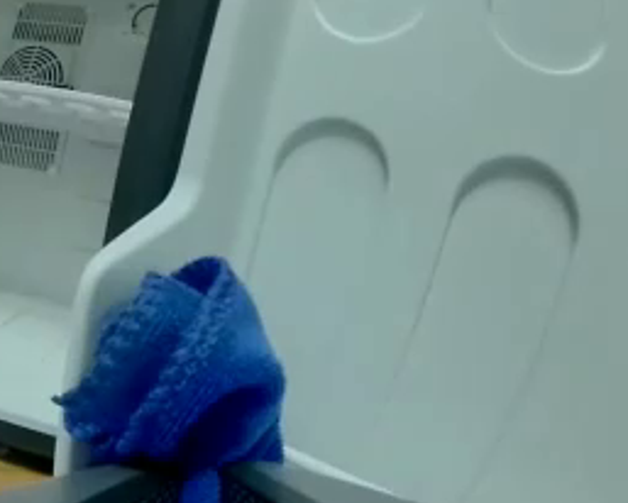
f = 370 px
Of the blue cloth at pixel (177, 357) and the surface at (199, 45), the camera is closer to the blue cloth at pixel (177, 357).
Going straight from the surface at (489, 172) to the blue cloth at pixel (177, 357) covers eleven centimetres.
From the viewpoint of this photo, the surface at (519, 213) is eleven centimetres away.
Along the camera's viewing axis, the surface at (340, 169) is thirteen centimetres out.
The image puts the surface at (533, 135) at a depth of eleven centimetres.
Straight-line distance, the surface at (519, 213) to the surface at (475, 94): four centimetres.
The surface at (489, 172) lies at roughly twelve centimetres from the camera.
